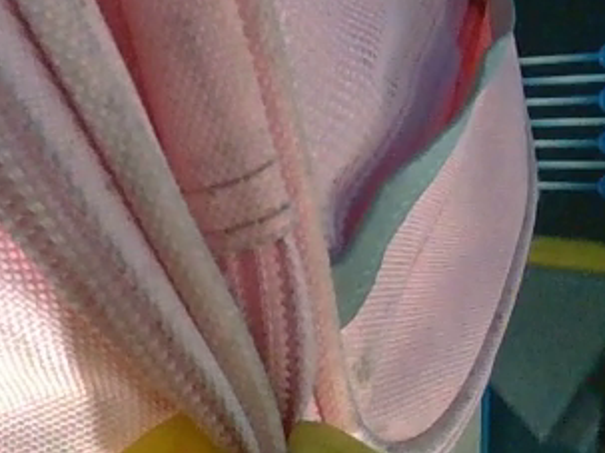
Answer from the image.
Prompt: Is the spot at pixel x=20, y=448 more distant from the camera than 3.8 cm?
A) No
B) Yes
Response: B)

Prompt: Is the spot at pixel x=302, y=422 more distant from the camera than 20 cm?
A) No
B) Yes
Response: A)

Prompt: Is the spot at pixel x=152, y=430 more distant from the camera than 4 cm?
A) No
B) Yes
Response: B)

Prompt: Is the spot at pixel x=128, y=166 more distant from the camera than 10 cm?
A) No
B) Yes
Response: A)

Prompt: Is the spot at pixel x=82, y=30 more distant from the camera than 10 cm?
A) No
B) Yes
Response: A)

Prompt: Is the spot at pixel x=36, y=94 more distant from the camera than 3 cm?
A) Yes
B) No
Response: A)

